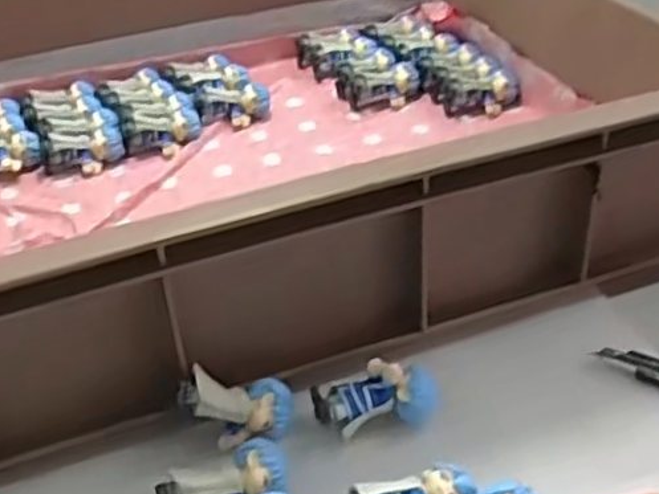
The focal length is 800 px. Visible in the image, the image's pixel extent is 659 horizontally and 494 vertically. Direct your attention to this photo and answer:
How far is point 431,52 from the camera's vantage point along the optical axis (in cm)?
69.9

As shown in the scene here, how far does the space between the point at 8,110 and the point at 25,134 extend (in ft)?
0.160

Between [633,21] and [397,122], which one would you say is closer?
[633,21]

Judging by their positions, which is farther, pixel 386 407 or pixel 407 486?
pixel 386 407

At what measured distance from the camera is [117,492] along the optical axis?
0.394 m

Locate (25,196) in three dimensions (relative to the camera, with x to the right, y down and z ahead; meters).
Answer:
(-0.229, -0.038, 0.585)

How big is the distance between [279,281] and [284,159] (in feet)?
0.668

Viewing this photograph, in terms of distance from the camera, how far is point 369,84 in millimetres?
656

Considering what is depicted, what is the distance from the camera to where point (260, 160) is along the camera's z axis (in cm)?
61.5

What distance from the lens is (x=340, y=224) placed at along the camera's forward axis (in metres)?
0.416

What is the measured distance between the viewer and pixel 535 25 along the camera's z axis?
61.0cm

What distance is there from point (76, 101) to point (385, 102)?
25.8cm

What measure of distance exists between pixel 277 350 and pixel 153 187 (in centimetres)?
19.8

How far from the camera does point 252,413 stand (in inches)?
15.84

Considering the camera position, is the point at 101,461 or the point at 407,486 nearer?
the point at 407,486

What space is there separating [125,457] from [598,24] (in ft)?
1.347

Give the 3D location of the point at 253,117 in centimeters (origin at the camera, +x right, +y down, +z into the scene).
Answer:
(-6.4, -10.8, 65.4)

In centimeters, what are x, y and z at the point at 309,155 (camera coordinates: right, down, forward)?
(-1.7, -7.2, 61.8)

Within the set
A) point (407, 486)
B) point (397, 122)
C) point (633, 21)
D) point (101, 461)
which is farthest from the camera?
point (397, 122)

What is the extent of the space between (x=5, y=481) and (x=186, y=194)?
248mm

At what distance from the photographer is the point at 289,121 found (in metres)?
0.661

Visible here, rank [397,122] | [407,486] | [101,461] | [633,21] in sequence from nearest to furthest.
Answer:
[407,486], [101,461], [633,21], [397,122]

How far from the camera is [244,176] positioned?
0.600m
